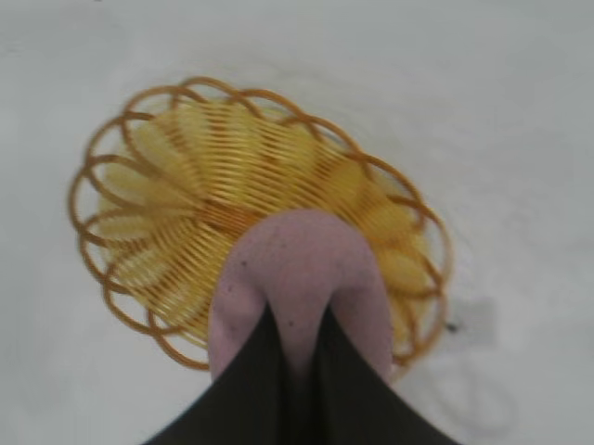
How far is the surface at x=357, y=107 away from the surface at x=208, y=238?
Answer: about 0.100 metres
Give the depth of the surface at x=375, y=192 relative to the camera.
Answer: about 0.230 metres
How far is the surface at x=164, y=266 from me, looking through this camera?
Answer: about 0.238 metres
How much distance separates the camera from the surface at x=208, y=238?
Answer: about 0.239 metres
